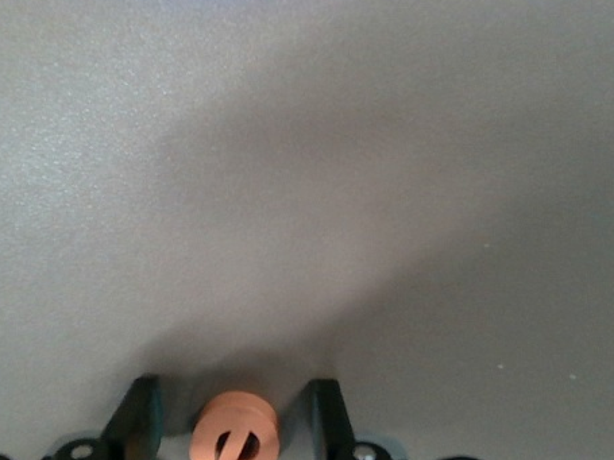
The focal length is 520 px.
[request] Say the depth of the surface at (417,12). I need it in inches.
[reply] about 5.3 in
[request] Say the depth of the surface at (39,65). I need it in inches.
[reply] about 5.3 in
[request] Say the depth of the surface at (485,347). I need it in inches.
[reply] about 6.1 in
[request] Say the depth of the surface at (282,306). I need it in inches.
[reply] about 5.9 in
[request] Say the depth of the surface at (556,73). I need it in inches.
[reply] about 5.5 in
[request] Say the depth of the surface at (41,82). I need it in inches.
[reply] about 5.4 in
